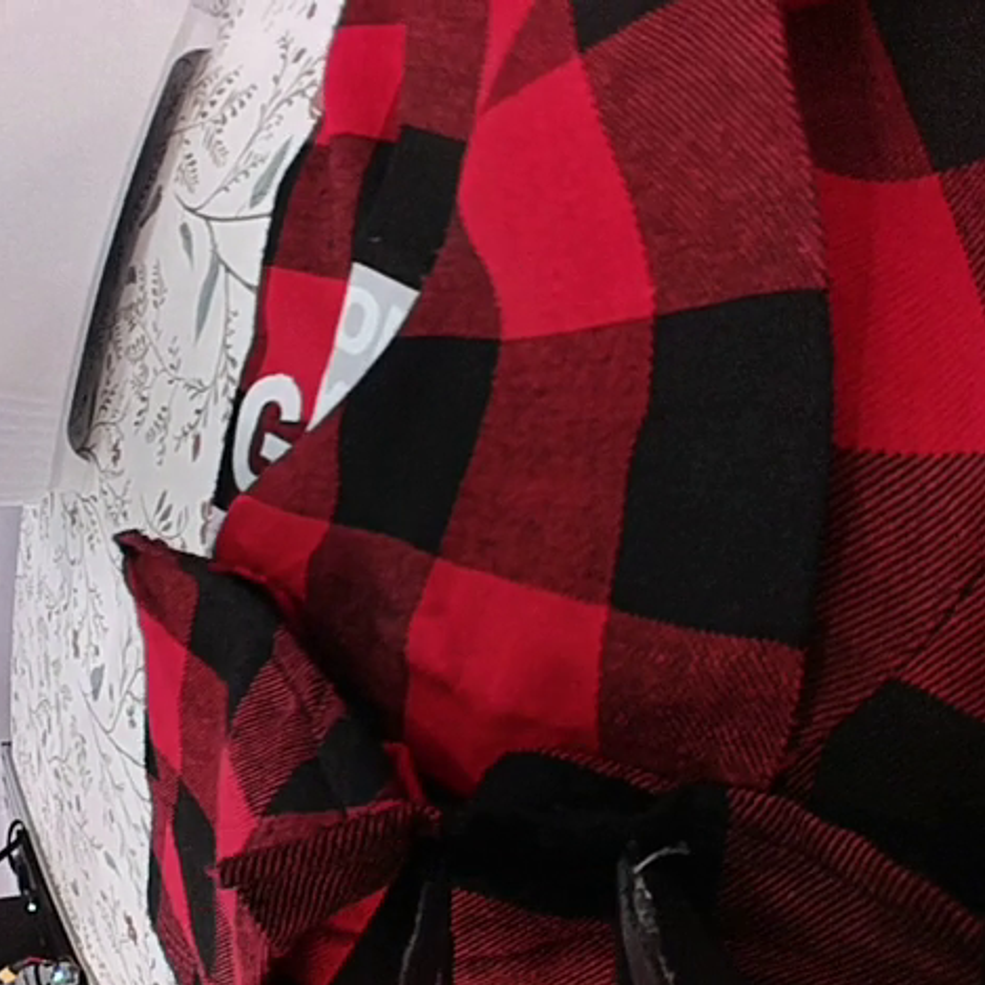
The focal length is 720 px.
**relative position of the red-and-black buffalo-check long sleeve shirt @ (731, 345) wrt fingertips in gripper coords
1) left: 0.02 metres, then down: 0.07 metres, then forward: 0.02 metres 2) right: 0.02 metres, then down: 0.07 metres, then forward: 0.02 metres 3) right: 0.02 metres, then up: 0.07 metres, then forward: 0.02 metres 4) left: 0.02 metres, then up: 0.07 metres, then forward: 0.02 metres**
3

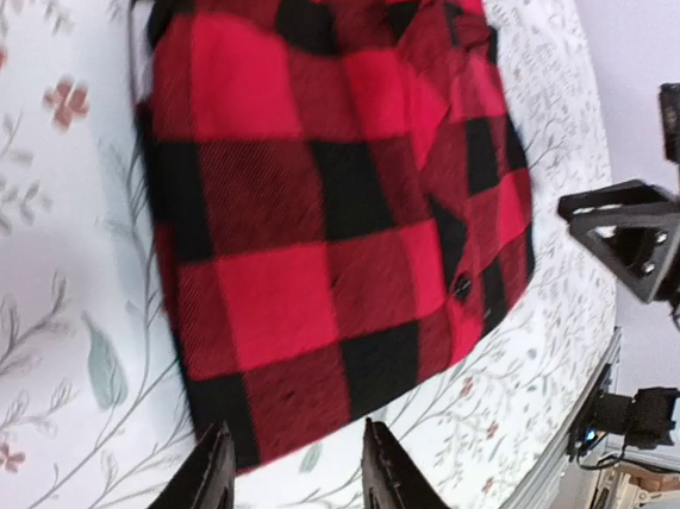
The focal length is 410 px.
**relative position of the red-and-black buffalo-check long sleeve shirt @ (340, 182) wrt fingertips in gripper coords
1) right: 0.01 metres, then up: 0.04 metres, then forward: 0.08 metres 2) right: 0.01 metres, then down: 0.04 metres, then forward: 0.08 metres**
1

